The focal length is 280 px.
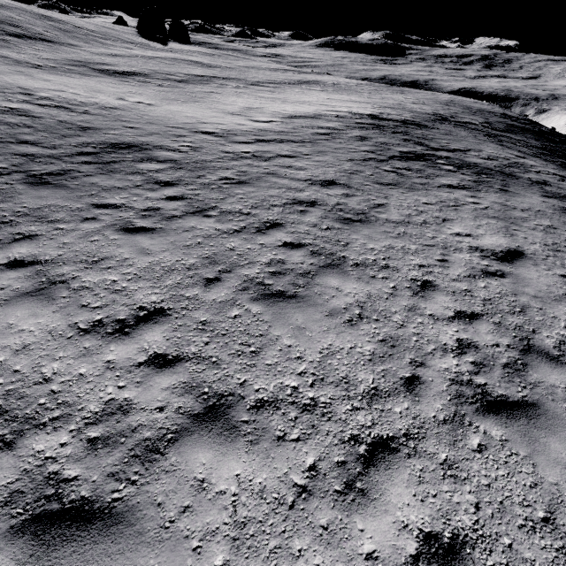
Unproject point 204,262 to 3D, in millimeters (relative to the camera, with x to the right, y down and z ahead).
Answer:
(-1752, -465, 6336)

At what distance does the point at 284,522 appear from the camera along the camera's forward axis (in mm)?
3043

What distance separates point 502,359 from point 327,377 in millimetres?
3254

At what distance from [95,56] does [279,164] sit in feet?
112

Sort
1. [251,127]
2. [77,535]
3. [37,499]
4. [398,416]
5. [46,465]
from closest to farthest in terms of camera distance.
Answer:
1. [77,535]
2. [37,499]
3. [46,465]
4. [398,416]
5. [251,127]

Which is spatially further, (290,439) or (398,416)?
(398,416)

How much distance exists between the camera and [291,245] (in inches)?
283

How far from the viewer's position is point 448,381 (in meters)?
4.57

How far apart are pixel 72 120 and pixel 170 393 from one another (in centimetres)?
1551

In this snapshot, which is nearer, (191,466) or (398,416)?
(191,466)

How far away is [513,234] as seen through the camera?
9.15m

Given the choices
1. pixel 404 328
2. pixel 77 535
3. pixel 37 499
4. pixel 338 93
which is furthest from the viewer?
pixel 338 93

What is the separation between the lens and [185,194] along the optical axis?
8.87m

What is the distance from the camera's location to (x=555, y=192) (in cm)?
1448

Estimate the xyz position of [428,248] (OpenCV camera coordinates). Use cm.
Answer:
(399, -93, 777)

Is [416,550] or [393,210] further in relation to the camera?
[393,210]

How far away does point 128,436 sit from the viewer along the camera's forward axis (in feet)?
11.6

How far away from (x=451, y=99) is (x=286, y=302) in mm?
44936

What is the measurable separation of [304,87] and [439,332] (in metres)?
36.4

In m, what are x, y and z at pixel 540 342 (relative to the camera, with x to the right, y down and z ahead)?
(4.96, 1.15, 5.45)

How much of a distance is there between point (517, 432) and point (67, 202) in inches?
429

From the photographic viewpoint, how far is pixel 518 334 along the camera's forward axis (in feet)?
18.2

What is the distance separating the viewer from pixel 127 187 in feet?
29.1
